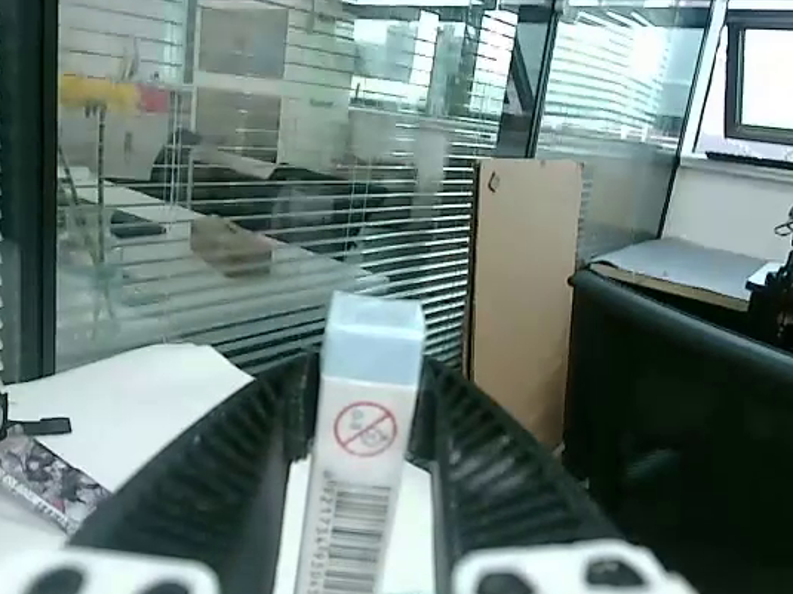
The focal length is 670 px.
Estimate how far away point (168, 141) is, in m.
0.790
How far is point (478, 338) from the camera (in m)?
1.286
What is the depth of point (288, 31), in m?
0.890
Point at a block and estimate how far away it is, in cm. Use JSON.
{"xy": [365, 477], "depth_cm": 13.2}
